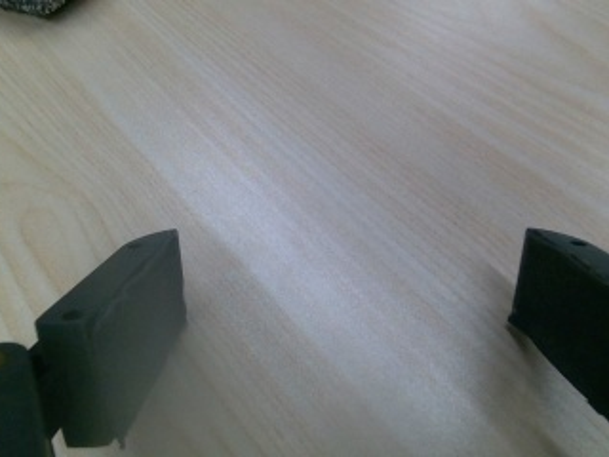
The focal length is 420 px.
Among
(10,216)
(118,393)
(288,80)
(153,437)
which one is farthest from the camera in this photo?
(288,80)

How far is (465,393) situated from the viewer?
3.65 inches

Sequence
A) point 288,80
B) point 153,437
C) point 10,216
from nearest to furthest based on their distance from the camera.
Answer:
point 153,437 → point 10,216 → point 288,80

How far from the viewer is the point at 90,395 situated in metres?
0.06

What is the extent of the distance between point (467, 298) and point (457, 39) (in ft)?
0.33

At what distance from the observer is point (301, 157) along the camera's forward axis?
0.12 metres

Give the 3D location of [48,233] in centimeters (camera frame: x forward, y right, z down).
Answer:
(11.6, -7.1, 0.1)

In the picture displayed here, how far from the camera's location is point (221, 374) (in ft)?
0.32

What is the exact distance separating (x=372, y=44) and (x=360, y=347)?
0.354 ft

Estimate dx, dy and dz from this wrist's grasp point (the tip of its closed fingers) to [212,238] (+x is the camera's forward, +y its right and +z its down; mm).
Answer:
(1, -36, -3)

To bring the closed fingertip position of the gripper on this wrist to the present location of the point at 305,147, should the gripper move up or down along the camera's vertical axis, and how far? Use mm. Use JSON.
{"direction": "up", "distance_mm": 31}

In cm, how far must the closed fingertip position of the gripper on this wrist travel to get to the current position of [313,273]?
1.1

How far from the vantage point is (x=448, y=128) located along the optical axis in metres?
0.13

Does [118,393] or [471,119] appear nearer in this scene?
[118,393]

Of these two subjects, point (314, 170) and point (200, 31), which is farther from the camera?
point (200, 31)

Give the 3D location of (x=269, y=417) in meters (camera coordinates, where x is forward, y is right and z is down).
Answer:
(0.092, -0.008, 0.042)

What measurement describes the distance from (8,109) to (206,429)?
0.403ft

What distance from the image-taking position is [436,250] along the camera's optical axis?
11.0 cm

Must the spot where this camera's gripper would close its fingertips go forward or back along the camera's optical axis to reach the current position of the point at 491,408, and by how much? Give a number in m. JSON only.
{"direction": "back", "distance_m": 0.021}

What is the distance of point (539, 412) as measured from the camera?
0.09 m

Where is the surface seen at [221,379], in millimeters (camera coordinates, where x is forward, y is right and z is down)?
(96, -19, 35)

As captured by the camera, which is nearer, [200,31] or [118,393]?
[118,393]

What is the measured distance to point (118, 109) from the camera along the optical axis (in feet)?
0.45

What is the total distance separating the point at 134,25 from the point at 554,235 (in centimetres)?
15.8

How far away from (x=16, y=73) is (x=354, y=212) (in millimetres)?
130

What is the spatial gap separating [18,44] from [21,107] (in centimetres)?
3.4

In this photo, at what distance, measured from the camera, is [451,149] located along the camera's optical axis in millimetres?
125
